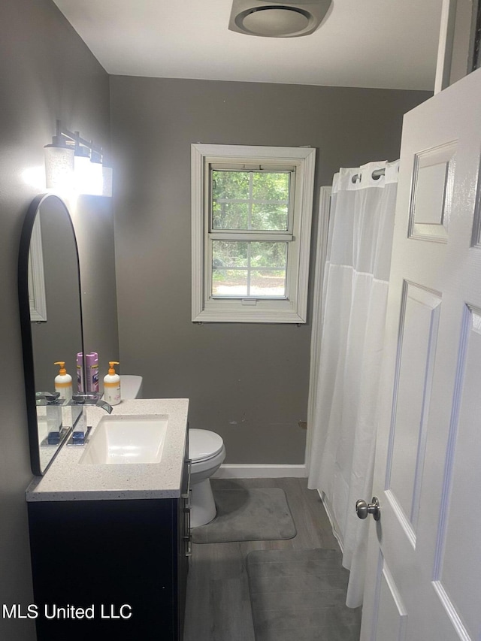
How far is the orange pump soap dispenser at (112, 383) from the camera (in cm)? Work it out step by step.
Edge pixels: (111, 361), (112, 406)
True size ≈ 19.8 cm
Size in pixels = √((112 − 111)² + (406 − 361)²) = 45 px
Focal length ≈ 480 px
Distance = focal length × true size / size in pixels = 480 × 19.8 / 45 = 211.2 cm
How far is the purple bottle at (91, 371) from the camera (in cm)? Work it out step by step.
Edge pixels: (91, 352), (92, 394)
True size ≈ 17.6 cm
Size in pixels = √((92 − 91)² + (394 − 352)²) = 42 px
Distance = focal length × true size / size in pixels = 480 × 17.6 / 42 = 201.1 cm
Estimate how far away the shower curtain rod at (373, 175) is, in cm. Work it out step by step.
Edge pixels: (351, 181), (385, 172)
True size ≈ 14.7 cm
Size in pixels = √((385 − 351)² + (181 − 172)²) = 35 px
Distance = focal length × true size / size in pixels = 480 × 14.7 / 35 = 201.6 cm
